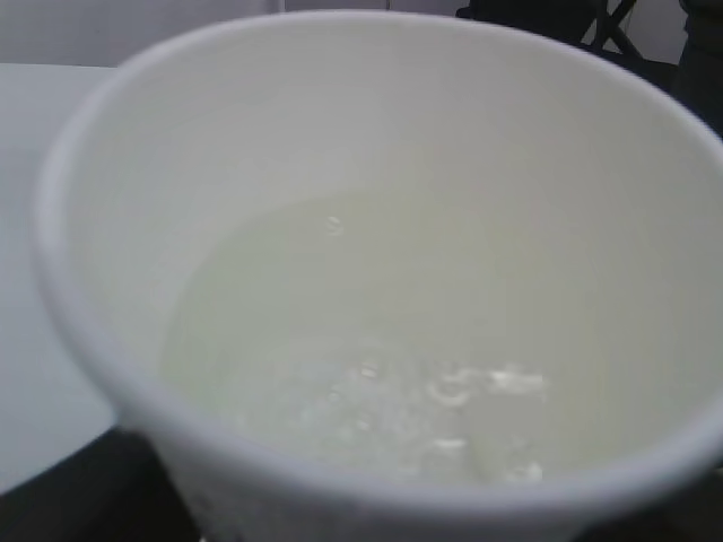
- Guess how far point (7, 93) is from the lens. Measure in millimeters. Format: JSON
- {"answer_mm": 508}
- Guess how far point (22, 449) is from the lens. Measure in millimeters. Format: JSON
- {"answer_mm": 222}
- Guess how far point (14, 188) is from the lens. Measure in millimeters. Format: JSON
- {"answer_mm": 379}
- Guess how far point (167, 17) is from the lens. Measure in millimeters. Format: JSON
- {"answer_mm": 723}
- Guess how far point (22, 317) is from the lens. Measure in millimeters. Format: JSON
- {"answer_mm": 280}
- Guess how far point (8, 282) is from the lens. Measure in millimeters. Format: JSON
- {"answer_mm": 300}
